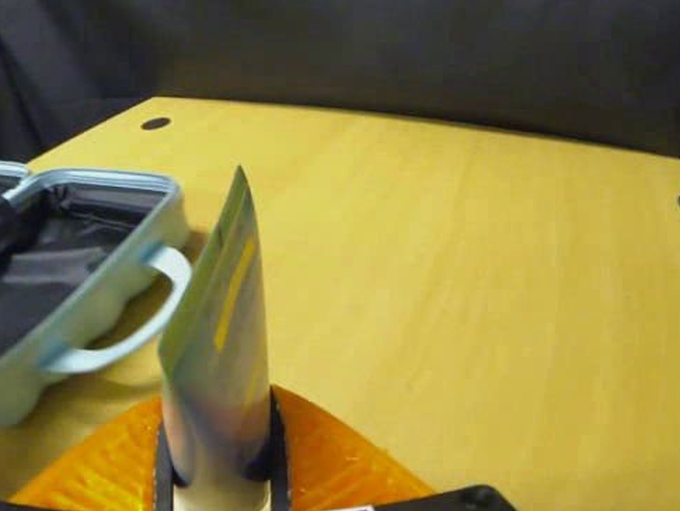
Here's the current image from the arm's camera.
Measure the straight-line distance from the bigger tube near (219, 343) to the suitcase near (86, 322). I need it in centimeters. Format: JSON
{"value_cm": 28.6}
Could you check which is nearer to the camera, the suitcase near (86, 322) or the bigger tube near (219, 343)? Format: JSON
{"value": "bigger tube"}
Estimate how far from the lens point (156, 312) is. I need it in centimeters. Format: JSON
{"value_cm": 38.1}
